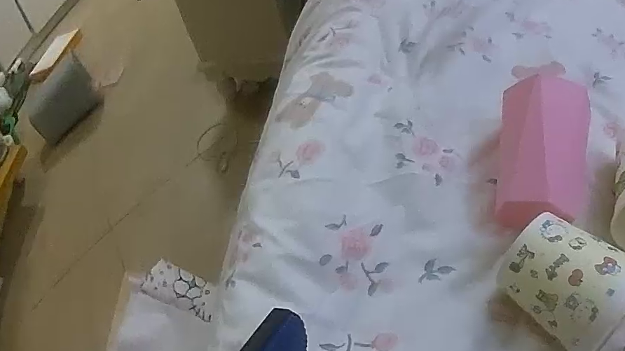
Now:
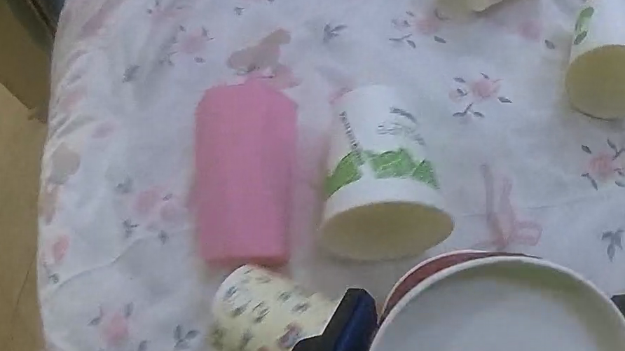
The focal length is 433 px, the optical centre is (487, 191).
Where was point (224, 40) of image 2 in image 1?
[507, 53]
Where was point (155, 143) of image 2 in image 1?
[440, 105]
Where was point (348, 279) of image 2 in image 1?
hidden
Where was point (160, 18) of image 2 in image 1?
[439, 15]
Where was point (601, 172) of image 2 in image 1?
out of view
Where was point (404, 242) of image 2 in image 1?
out of view
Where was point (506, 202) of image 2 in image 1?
out of view
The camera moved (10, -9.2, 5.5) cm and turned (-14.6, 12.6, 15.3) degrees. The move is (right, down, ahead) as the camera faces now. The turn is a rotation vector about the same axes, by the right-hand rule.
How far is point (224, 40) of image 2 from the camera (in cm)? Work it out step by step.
In image 1: (507, 53)
Lens distortion: too large to triangulate
Depth by eye ≈ 28.2 cm
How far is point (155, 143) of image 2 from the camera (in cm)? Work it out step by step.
In image 1: (440, 105)
Lens distortion: too large to triangulate
Depth by eye ≈ 23.7 cm
